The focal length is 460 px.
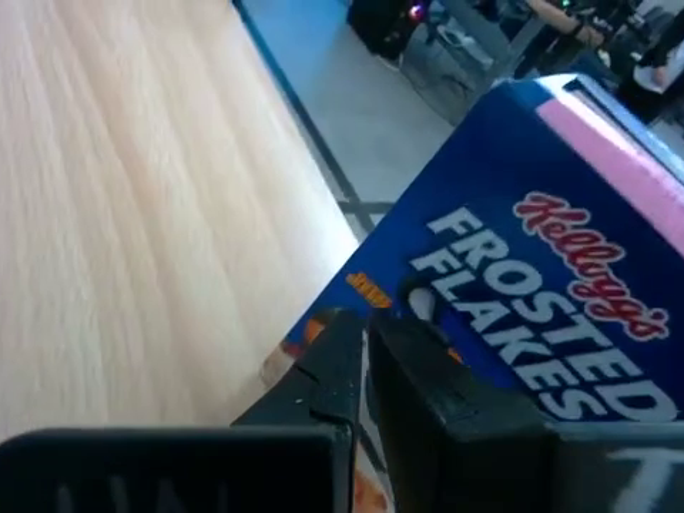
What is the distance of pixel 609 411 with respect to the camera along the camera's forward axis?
86 millimetres

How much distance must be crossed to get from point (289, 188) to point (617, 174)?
0.168 metres

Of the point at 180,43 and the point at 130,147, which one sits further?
the point at 180,43

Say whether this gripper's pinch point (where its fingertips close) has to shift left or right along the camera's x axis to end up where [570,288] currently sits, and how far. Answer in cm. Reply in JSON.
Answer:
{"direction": "right", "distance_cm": 3.4}

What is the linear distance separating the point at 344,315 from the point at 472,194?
0.120 ft

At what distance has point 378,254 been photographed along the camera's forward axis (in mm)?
110

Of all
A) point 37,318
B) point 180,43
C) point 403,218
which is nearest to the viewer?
point 403,218

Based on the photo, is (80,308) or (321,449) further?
(80,308)

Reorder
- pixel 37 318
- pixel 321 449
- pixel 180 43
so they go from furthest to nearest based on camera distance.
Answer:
pixel 180 43 > pixel 37 318 > pixel 321 449

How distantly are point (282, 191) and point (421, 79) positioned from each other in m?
3.405

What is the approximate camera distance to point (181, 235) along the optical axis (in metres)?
0.179

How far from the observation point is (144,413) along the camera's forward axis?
0.133m

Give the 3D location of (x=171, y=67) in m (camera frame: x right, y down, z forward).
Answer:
(-0.092, -0.102, 0.244)

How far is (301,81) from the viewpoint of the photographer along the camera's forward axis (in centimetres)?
246.9

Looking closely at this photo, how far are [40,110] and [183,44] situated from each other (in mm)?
107

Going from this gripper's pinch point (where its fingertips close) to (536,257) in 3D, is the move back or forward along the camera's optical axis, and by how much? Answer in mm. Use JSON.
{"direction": "back", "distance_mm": 23}

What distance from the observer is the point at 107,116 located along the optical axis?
0.199 metres

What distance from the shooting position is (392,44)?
331.4cm

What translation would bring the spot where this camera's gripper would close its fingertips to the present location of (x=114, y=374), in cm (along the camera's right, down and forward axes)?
(-7.5, 1.8, 2.6)

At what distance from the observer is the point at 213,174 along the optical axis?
20.8 centimetres

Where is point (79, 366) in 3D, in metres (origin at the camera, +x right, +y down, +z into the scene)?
(-0.077, 0.032, 0.132)

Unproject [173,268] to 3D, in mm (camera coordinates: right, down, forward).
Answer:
(-62, 4, 168)

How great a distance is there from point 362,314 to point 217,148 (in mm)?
140

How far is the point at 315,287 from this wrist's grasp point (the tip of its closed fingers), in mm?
88

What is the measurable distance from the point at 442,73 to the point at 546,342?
12.304ft

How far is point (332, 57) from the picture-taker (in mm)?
2877
